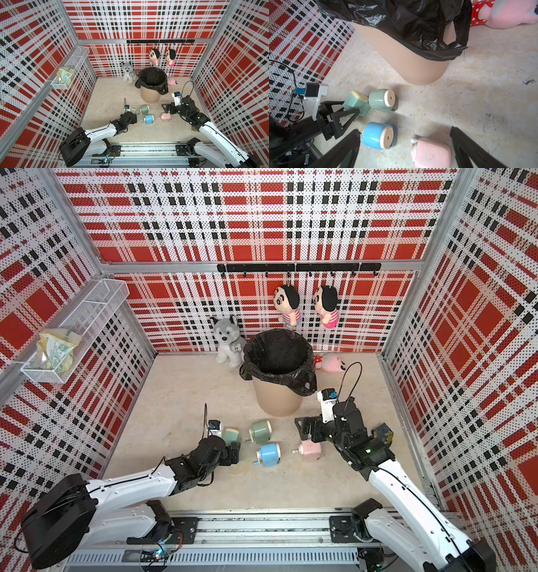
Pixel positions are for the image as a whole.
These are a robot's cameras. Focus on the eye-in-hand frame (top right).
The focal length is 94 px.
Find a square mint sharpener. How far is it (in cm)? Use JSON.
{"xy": [355, 101], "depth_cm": 31.8}
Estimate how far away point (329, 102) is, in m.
0.318
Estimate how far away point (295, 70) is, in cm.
53.7
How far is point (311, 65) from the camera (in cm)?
59.1
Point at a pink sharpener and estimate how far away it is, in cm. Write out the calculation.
Location: (430, 152)
Endpoints: (410, 152), (450, 152)
Size in the image = 450 - 410 = 40 px
True size ~ 8.0 cm
Distance from the camera = focal length * true size / size in the image = 94 * 8.0 / 40 = 18.8 cm
